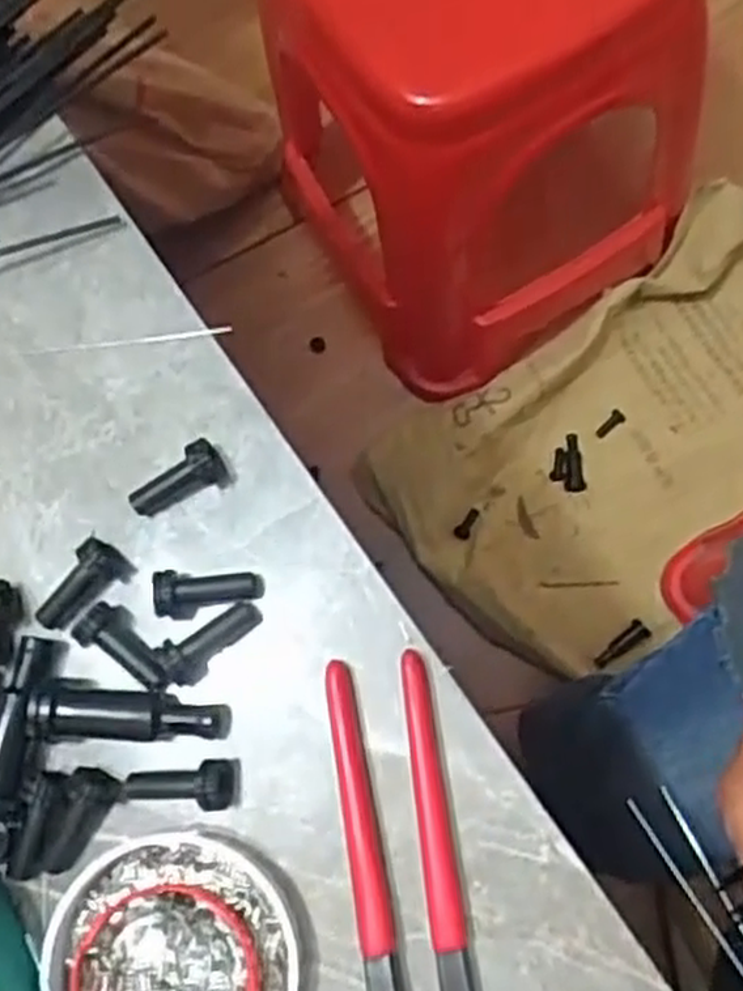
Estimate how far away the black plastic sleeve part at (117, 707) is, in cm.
36.5
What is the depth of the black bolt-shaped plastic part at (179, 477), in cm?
38.4
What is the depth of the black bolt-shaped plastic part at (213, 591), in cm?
37.4
